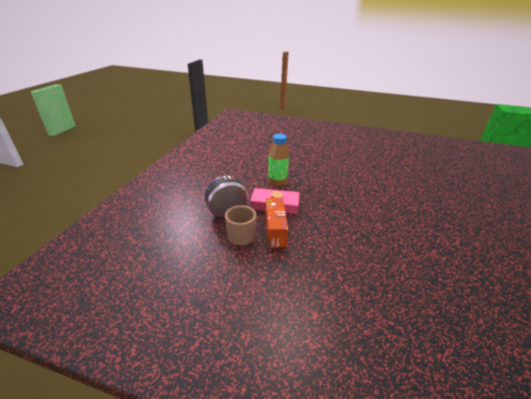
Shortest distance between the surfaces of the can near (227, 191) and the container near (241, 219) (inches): 1.2 in
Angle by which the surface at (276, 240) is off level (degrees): 90°
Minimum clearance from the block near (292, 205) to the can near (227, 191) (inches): 0.5 in
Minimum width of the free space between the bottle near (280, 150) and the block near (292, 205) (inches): 2.2 in
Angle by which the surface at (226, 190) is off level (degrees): 89°
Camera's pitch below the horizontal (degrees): 35°
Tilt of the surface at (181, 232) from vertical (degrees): 90°
